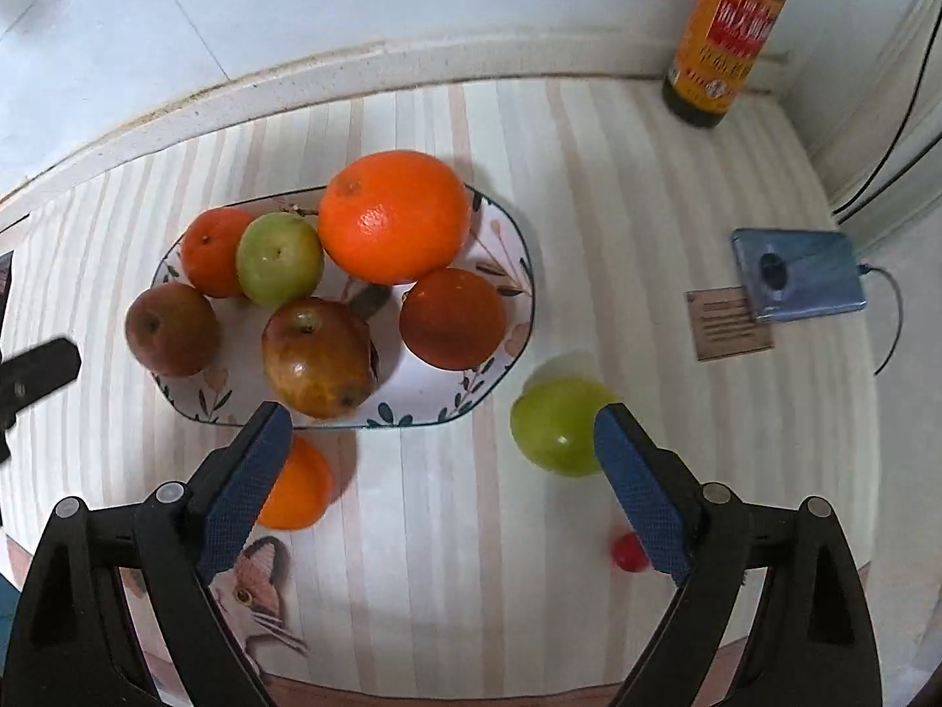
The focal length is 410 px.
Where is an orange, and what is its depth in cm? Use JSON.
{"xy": [394, 213], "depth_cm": 20.1}
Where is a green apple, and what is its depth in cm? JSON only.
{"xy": [279, 252], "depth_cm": 20.8}
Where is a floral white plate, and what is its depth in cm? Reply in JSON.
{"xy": [416, 393], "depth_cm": 23.6}
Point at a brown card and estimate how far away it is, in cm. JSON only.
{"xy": [722, 326], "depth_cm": 23.9}
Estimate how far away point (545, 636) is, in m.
0.189
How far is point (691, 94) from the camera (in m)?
0.263
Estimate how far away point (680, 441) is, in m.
0.220
